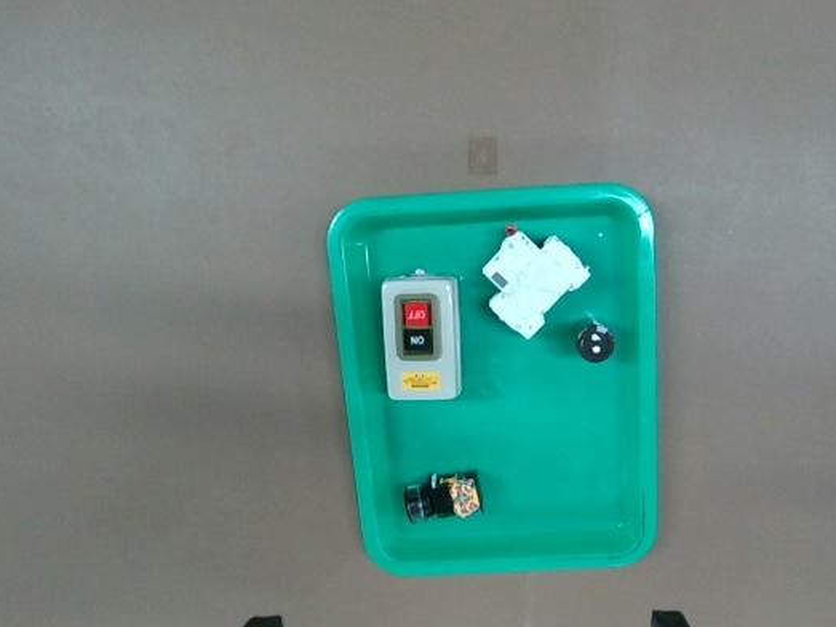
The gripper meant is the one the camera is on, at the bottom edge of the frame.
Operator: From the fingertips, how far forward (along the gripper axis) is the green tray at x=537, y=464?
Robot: 39.4 centimetres
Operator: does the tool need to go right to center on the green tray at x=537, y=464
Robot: Yes
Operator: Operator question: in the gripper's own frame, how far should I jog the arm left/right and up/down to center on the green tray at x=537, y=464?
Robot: Right by 3.5 centimetres, down by 3.9 centimetres
